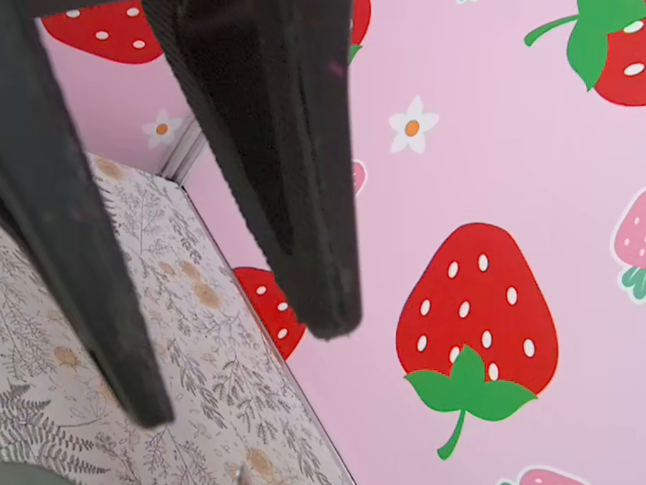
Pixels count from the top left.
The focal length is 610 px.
Give me the depth of the surface at (314, 103). I need it in mm.
~81 mm
What distance is the surface at (182, 305) from the camera at in mm?
~668 mm
The surface at (76, 243) is how far from the camera in mm?
~68 mm
Measure the surface at (83, 468) to the surface at (76, 243), straight line. I need it in mm.
~413 mm
Is the surface at (475, 289) more remote from the camera than the surface at (83, 468)?
Yes
Please report the distance between the lens and the surface at (269, 195). I need it in mm.
~101 mm
